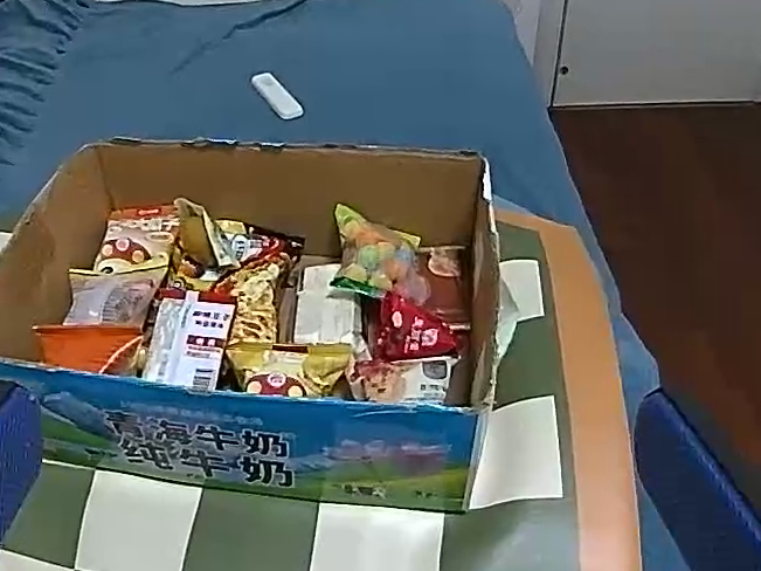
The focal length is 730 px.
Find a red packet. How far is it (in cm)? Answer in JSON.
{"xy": [409, 334], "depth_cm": 48.6}
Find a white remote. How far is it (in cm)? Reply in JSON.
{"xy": [267, 86], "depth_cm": 144.2}
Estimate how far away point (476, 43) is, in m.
1.520
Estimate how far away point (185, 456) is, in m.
0.409
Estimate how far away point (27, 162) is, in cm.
127.8
